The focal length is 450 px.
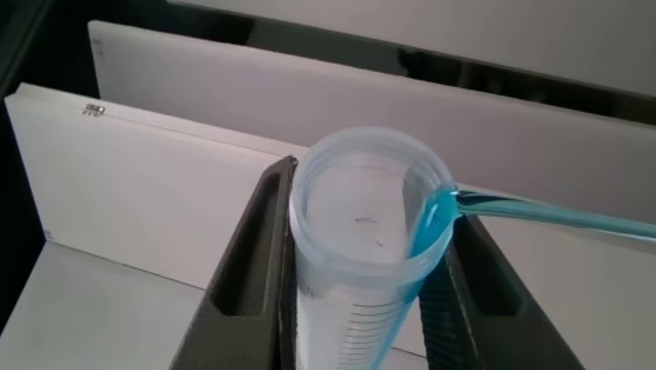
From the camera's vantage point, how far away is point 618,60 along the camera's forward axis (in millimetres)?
1331

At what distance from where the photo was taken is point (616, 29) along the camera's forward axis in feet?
4.40

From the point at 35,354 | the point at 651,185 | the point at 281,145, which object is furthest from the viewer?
the point at 35,354

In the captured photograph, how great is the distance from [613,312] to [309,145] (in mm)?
728

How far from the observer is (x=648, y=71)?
4.323 feet

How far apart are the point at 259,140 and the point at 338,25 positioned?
714mm

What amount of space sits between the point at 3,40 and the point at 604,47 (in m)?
2.72

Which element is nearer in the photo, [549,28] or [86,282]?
[86,282]

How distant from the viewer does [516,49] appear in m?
1.36

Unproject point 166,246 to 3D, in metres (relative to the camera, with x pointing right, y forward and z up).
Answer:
(-0.413, 1.113, -0.156)

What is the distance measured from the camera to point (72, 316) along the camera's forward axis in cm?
118.0

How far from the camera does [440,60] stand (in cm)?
142.1

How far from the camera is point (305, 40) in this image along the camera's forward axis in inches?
59.14

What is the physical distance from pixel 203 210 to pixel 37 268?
2.115ft

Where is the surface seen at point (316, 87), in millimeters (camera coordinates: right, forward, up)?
(-29, 1050, 228)

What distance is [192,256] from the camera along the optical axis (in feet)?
3.61

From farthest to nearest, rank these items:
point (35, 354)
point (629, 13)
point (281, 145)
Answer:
1. point (629, 13)
2. point (35, 354)
3. point (281, 145)

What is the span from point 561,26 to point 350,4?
0.64 m

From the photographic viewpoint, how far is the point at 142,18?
2.22 m

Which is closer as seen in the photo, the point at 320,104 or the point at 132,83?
the point at 320,104

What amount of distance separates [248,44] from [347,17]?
0.37 m

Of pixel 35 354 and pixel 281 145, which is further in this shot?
pixel 35 354

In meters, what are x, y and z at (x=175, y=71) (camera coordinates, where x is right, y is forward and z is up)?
(-0.395, 1.138, 0.294)
